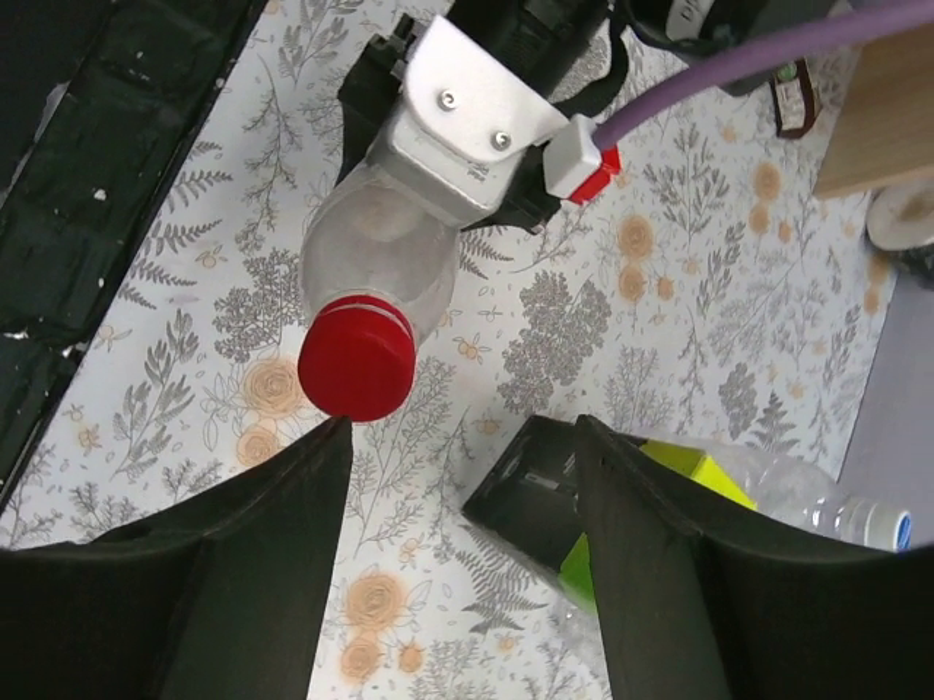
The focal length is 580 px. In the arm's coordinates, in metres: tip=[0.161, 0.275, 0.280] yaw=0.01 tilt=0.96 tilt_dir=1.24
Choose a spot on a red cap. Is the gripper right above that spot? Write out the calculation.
Red cap: pixel (358, 350)
Where the gripper would land: (299, 388)
Error right in the picture ≈ -0.024 m (measured in the arm's xy plane; from this camera angle, the point appears right of the landing spot)
Error up in the picture ≈ 0.020 m
Picture right, in the arm's axes = (cos(yaw), sin(yaw)) = (cos(0.01), sin(0.01)) = (1.000, 0.010)
Picture up, in the arm's axes = (-sin(yaw), cos(yaw)) = (-0.010, 1.000)
Move = error right · picture right + error up · picture up = -0.024 · (1.000, 0.010) + 0.020 · (-0.010, 1.000) = (-0.024, 0.020) m
New position = tip + move = (0.161, 0.275) + (-0.024, 0.020) = (0.137, 0.295) m
Length of the move = √((-0.024)² + 0.020²) = 0.031 m
Lined up (within 0.02 m)? 0.031 ≥ 0.02, so no
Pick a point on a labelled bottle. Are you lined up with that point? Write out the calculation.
Labelled bottle: pixel (377, 255)
Where the gripper would land: (299, 388)
Error right in the picture ≈ -0.010 m (measured in the arm's xy plane; from this camera angle, the point appears right of the landing spot)
Error up in the picture ≈ 0.051 m
Picture right, in the arm's axes = (cos(yaw), sin(yaw)) = (cos(0.01), sin(0.01)) = (1.000, 0.010)
Picture up, in the arm's axes = (-sin(yaw), cos(yaw)) = (-0.010, 1.000)
Move = error right · picture right + error up · picture up = -0.010 · (1.000, 0.010) + 0.051 · (-0.010, 1.000) = (-0.011, 0.051) m
New position = tip + move = (0.161, 0.275) + (-0.011, 0.051) = (0.150, 0.326) m
Length of the move = √((-0.011)² + 0.051²) = 0.052 m
Lined up (within 0.02 m)? 0.052 ≥ 0.02, so no
